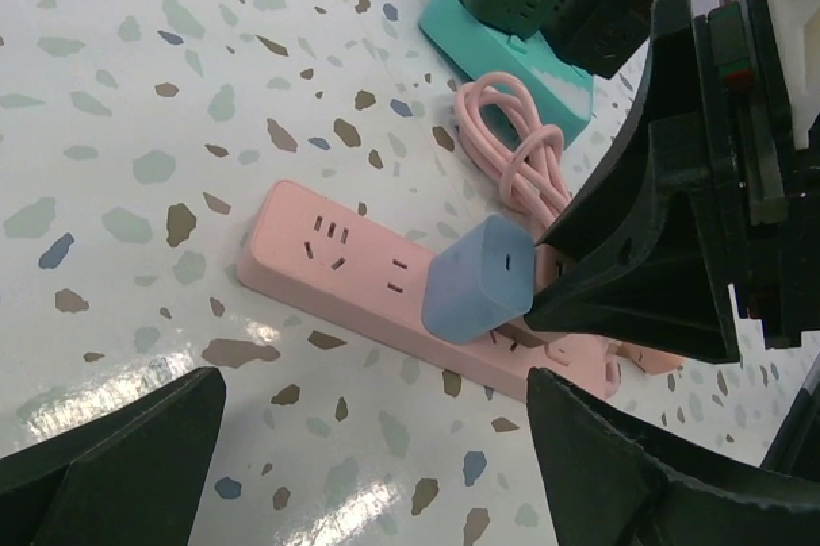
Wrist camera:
Which is nearer to bumping into the bottom border of the picture: the plug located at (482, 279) or the teal power block located at (479, 49)? Return JSON.
=> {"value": "the plug"}
Suppose someone stood far beyond both objects, looking straight back toward the camera. Which would be nearer to them, the plug or the teal power block located at (479, 49)? Return JSON.
=> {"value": "the teal power block"}
For a time-of-flight sensor at the lens, would the plug or the teal power block located at (479, 49) return its echo earlier? Answer the teal power block located at (479, 49) or the plug. Return JSON.
=> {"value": "the plug"}
